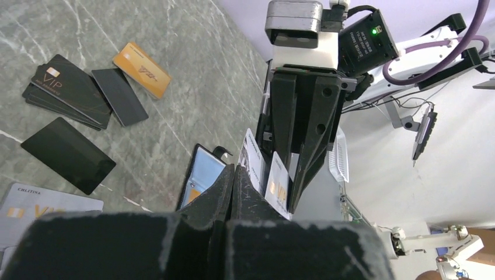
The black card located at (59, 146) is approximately 5 cm in width.
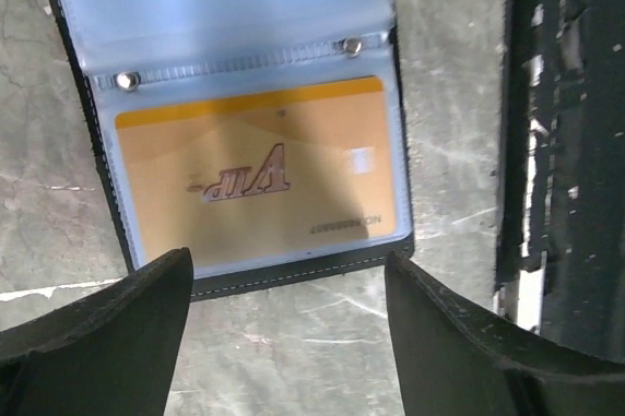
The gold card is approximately 5 cm in width.
